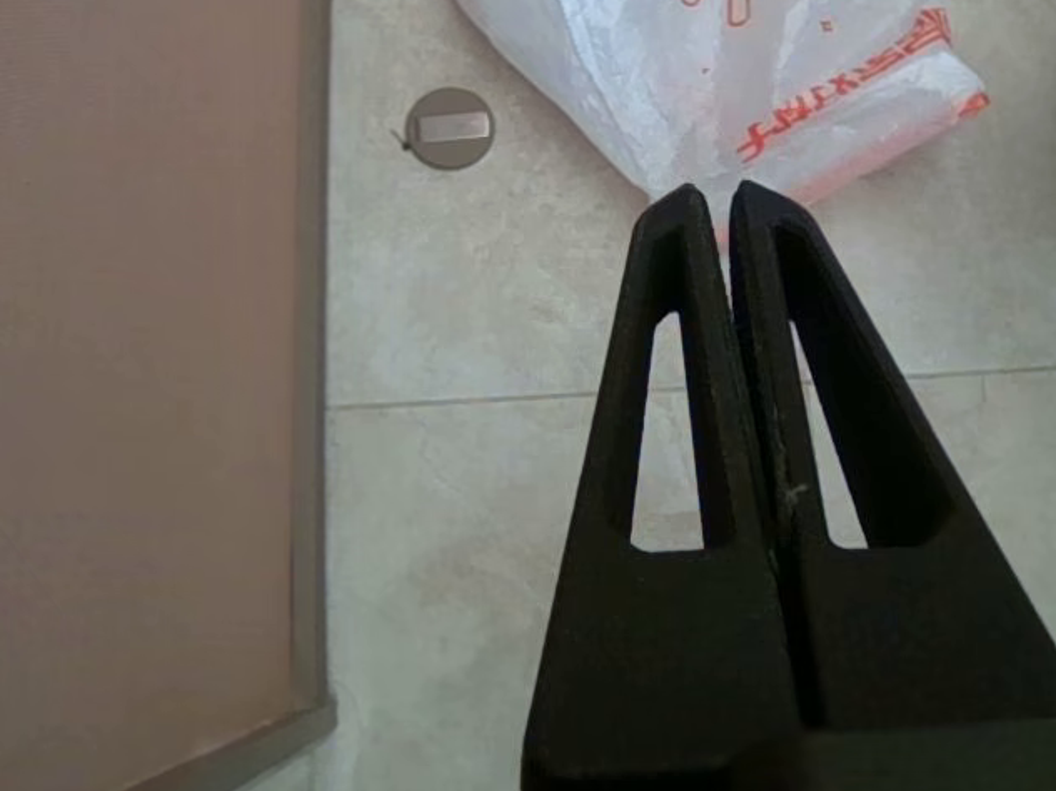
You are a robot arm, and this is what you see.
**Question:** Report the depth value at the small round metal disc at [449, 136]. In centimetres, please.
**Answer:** 72.5 centimetres.

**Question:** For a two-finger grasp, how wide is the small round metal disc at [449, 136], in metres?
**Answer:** The small round metal disc at [449, 136]: about 0.058 metres.

